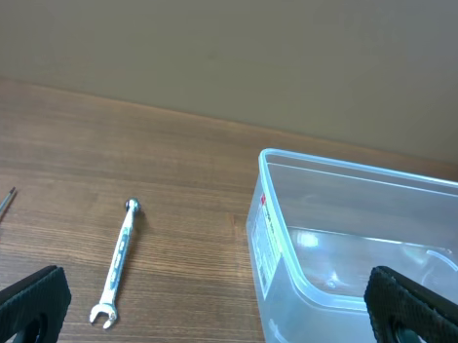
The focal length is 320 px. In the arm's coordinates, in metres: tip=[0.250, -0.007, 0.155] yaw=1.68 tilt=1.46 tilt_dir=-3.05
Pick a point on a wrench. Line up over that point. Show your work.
Wrench: at (105, 306)
Spot straight below the gripper: below the image
Offset right in the image ≈ -0.055 m
Offset up in the image ≈ 0.088 m
Image right, in the arm's axes = (cos(yaw), sin(yaw)) = (cos(1.68), sin(1.68)) = (-0.109, 0.994)
Image up, in the arm's axes = (-sin(yaw), cos(yaw)) = (-0.994, -0.109)
Move = offset right × image right + offset up × image up = -0.055 × (-0.109, 0.994) + 0.088 × (-0.994, -0.109) = (-0.081, -0.064) m
Goal = tip + move = (0.250, -0.007) + (-0.081, -0.064) = (0.169, -0.071) m
Distance to move = √((-0.081)² + (-0.064)²) = 0.103 m
Lined up already (within 0.02 m)? 0.103 ≥ 0.02, so no
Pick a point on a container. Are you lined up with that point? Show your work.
Container: at (346, 217)
Spot straight below the gripper: below the image
Offset right in the image ≈ 0.187 m
Offset up in the image ≈ 0.229 m
Image right, in the arm's axes = (cos(yaw), sin(yaw)) = (cos(1.68), sin(1.68)) = (-0.109, 0.994)
Image up, in the arm's axes = (-sin(yaw), cos(yaw)) = (-0.994, -0.109)
Move = offset right × image right + offset up × image up = 0.187 × (-0.109, 0.994) + 0.229 × (-0.994, -0.109) = (-0.248, 0.161) m
Goal = tip + move = (0.250, -0.007) + (-0.248, 0.161) = (0.002, 0.154) m
Distance to move = √((-0.248)² + 0.161²) = 0.296 m
Lined up (within 0.02 m)? 0.296 ≥ 0.02, so no
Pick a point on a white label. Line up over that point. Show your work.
White label: at (263, 237)
Spot straight below the gripper: below the image
Offset right in the image ≈ 0.064 m
Offset up in the image ≈ 0.139 m
Image right, in the arm's axes = (cos(yaw), sin(yaw)) = (cos(1.68), sin(1.68)) = (-0.109, 0.994)
Image up, in the arm's axes = (-sin(yaw), cos(yaw)) = (-0.994, -0.109)
Move = offset right × image right + offset up × image up = 0.064 × (-0.109, 0.994) + 0.139 × (-0.994, -0.109) = (-0.145, 0.048) m
Goal = tip + move = (0.250, -0.007) + (-0.145, 0.048) = (0.105, 0.041) m
Distance to move = √((-0.145)² + 0.048²) = 0.153 m
Lined up already (within 0.02 m)? 0.153 ≥ 0.02, so no
